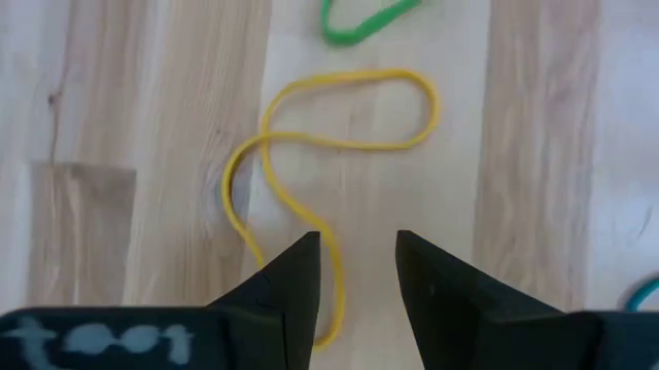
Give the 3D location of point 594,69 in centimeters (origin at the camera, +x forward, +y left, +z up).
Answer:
(13.4, -10.7, 4.9)

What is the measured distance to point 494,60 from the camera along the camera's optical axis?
5.23 inches

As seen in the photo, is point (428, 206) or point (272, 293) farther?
point (428, 206)

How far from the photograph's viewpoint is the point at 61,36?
0.127m

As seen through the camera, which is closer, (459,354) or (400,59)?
(459,354)

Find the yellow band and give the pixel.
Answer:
(327, 144)

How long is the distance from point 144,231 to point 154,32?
77mm

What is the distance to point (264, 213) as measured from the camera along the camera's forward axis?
12.7 cm

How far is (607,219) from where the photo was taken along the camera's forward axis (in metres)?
0.132

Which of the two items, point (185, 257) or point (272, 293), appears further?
point (185, 257)

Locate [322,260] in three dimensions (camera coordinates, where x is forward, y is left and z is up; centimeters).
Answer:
(12.7, 0.3, -2.7)

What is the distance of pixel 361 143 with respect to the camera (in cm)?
12.9

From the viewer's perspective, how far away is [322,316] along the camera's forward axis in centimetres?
12.6

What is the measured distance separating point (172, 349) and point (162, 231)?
0.101 m

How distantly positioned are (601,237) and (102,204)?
19.5cm

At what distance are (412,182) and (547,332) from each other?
0.089 meters

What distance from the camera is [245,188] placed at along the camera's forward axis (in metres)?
0.127

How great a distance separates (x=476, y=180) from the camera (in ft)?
0.428
